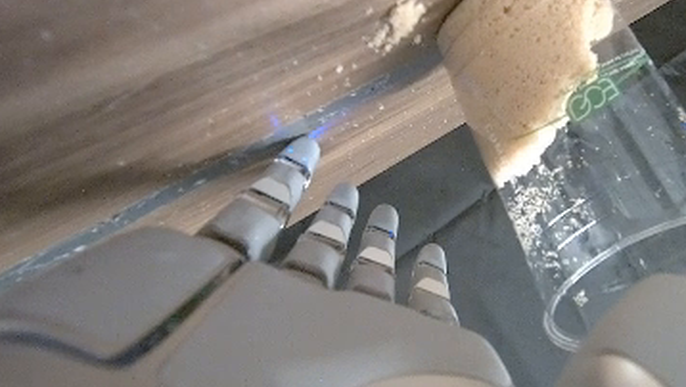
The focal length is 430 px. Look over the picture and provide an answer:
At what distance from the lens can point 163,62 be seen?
0.101 metres

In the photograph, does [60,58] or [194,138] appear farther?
[194,138]

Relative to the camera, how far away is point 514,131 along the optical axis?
0.474 ft

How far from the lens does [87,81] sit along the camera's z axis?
0.095m

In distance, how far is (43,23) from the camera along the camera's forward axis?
0.077m

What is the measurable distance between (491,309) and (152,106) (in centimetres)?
42.0

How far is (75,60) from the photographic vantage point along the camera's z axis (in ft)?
0.288

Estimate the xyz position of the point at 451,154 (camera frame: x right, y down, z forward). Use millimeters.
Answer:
(130, -43, 486)

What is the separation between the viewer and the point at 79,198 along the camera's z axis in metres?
0.140

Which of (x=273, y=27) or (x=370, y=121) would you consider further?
(x=370, y=121)

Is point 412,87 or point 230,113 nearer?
point 230,113

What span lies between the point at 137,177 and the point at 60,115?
48 mm

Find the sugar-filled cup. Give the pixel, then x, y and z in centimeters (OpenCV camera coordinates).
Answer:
(570, 123), at (7.9, -2.3, 13.6)

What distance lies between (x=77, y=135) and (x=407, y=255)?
0.379m

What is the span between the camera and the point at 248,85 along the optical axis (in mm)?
130

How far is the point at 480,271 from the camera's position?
1.497ft

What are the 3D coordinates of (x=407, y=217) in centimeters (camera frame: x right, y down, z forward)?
(7.4, 2.5, 46.6)
